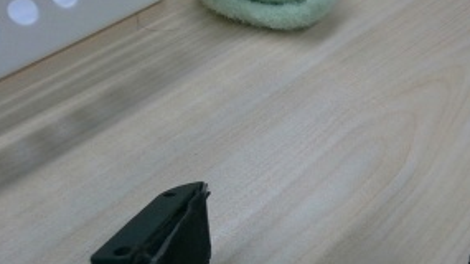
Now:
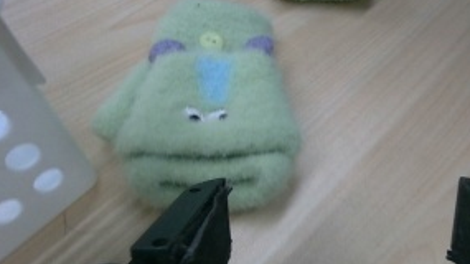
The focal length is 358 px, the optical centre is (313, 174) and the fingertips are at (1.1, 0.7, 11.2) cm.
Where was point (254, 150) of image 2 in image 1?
out of view
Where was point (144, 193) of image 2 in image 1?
out of view
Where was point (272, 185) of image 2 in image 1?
[320, 4]
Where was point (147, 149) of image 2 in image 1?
out of view
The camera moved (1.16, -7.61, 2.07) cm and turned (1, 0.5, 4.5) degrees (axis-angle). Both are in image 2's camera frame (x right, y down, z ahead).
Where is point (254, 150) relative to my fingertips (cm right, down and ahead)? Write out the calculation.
In image 1: out of view, so can't triangulate
Estimated depth ≈ 13.7 cm
Right of the camera = (x - centre x) * depth / focal length = (254 - 313) * 13.7 / 358 = -2.3 cm
Down from the camera = (y - centre y) * depth / focal length = (150 - 174) * 13.7 / 358 = -0.9 cm
From the fingertips = (right, down, depth) - fingertips = (-2.3, -0.9, 13.7) - (1.1, 0.7, 11.2) = (-3.4, -1.6, 2.5) cm
Between the fingers? no
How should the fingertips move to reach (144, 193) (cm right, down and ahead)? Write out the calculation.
In image 1: out of view, so can't triangulate
Estimated depth ≈ 13.3 cm
Right of the camera = (x - centre x) * depth / focal length = (144 - 313) * 13.3 / 358 = -6.3 cm
Down from the camera = (y - centre y) * depth / focal length = (193 - 174) * 13.3 / 358 = 0.7 cm
From the fingertips = (right, down, depth) - fingertips = (-6.3, 0.7, 13.3) - (1.1, 0.7, 11.2) = (-7.4, 0.0, 2.1) cm
Between the fingers? no
